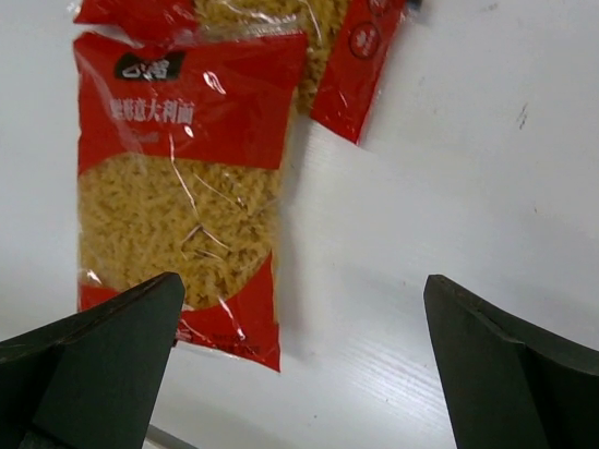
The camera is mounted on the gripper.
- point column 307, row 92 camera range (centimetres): 28.5
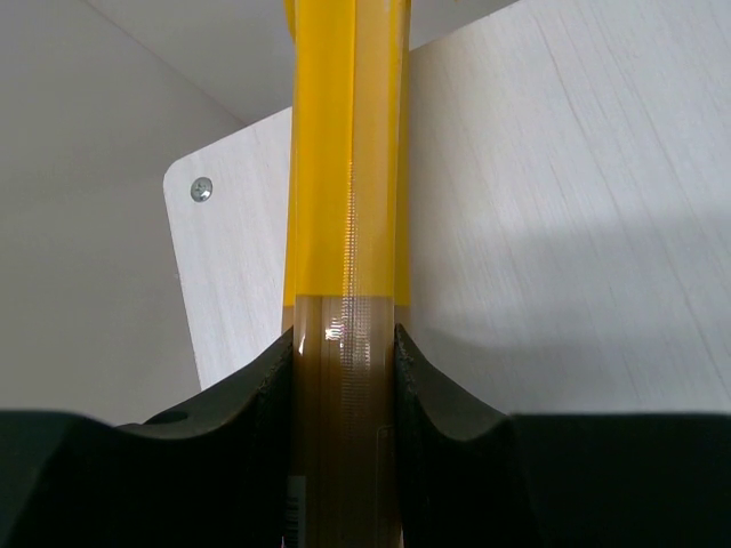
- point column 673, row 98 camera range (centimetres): 15.1
